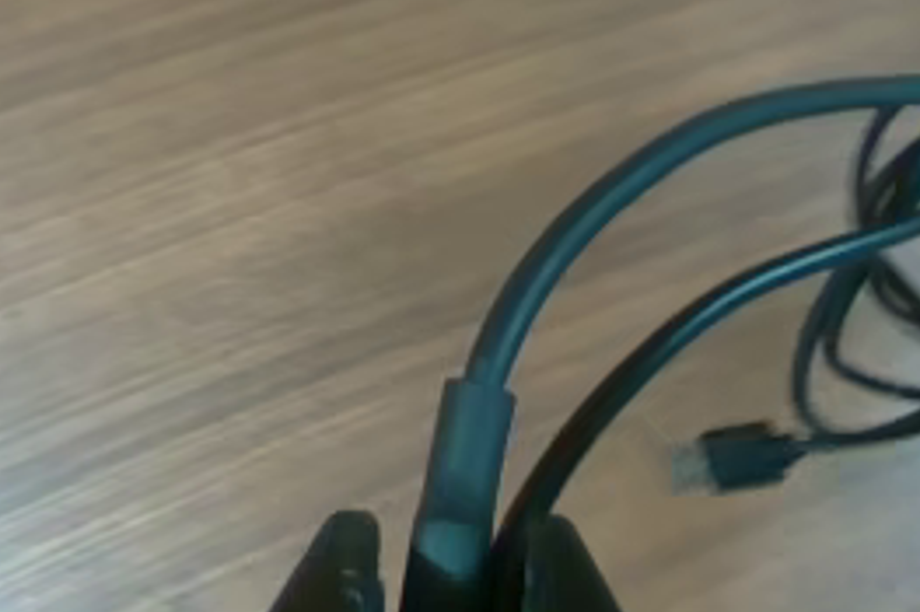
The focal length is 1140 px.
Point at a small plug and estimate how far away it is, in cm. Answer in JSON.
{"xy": [739, 456], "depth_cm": 39.5}
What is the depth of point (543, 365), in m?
0.400
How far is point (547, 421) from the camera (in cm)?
39.4
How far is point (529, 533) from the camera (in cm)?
8.8
